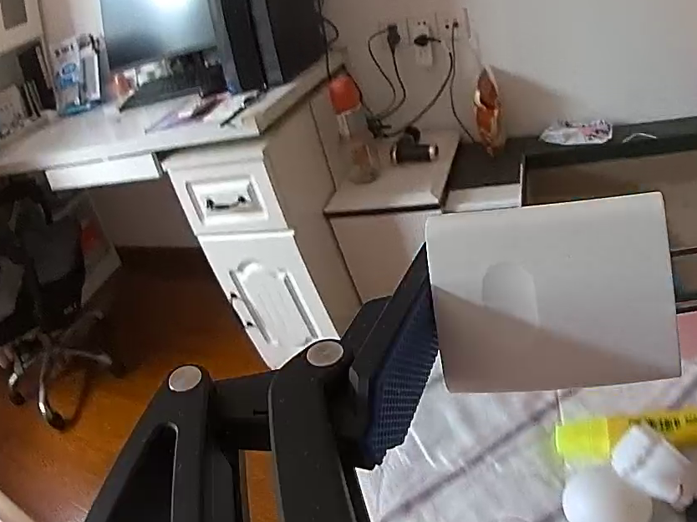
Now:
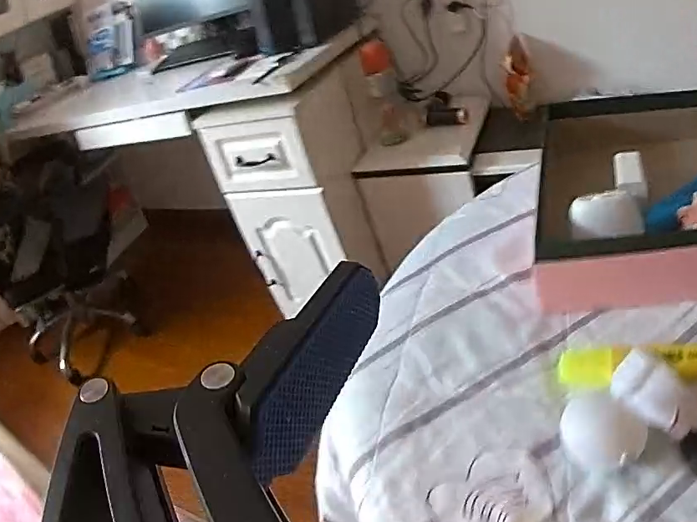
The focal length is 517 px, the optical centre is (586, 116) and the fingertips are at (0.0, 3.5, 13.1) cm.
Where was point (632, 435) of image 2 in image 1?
[636, 509]
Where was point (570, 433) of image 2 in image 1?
[573, 509]
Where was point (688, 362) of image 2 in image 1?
[685, 428]
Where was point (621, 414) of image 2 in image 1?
[624, 490]
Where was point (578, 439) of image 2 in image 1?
[582, 514]
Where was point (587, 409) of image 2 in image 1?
[588, 484]
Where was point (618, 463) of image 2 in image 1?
out of view
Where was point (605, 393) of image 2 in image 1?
[606, 469]
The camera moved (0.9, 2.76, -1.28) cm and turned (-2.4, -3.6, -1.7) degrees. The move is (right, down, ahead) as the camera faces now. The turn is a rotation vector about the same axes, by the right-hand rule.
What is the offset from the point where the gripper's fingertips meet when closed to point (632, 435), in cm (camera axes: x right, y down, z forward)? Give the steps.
In image 1: (636, 509)
Lens distortion: too large to triangulate
Depth: about 20.7 cm
Right of the camera: about 2.1 cm
Down from the camera: about 14.9 cm
From the fingertips = (right, down, depth) - fingertips = (2.1, 14.9, 20.7) - (0.0, 3.5, 13.1) = (2.1, 11.4, 7.6) cm
Between the fingers? no
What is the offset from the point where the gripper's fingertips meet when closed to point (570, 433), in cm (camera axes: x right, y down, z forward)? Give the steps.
In image 1: (573, 509)
Lens distortion: too large to triangulate
Depth: about 21.1 cm
Right of the camera: about -0.8 cm
Down from the camera: about 15.0 cm
From the fingertips = (right, down, depth) - fingertips = (-0.8, 15.0, 21.1) - (0.0, 3.5, 13.1) = (-0.8, 11.5, 8.0) cm
Between the fingers? no
